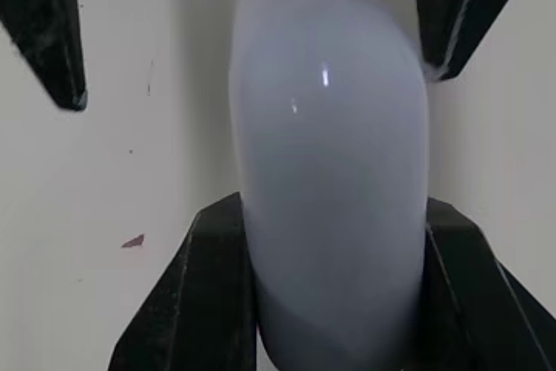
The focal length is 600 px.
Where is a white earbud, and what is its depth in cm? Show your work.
Pixel: (328, 87)
Opposite edges: (242, 182), (427, 173)
Span in the image = √((427 − 242)² + (182 − 173)²) = 185 px
True span ≈ 2.1 cm
Depth = focal length × true span ÷ span in the image = 600 × 2.1 ÷ 185 = 6.8 cm
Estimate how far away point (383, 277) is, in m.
0.07
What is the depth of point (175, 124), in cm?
18.4
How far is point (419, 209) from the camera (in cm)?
6.9
